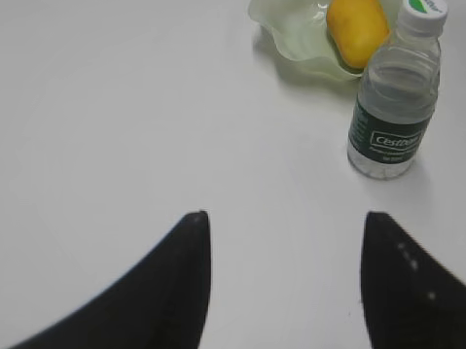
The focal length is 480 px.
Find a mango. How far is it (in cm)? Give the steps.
Location: (357, 24)
Opposite edges: (332, 39), (385, 15)
Span in pixels = √((385 − 332)² + (39 − 15)²) = 58 px
Real span ≈ 6.1 cm
Depth = focal length × real span ÷ span in pixels = 480 × 6.1 ÷ 58 = 50.5 cm
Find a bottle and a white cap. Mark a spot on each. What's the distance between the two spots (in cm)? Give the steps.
Bottle: at (398, 91), depth ≈ 35.5 cm
White cap: at (422, 15), depth ≈ 31.6 cm
Difference in the image plane ≈ 4.9 cm
Depth difference = 35.5 − 31.6 = 3.9 cm
Total distance = √(difference in the image plane² + depth difference²) = √(4.9² + 3.9²) = 6.3 cm
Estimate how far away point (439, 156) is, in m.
0.45
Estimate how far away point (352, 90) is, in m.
0.51
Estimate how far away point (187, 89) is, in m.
0.49
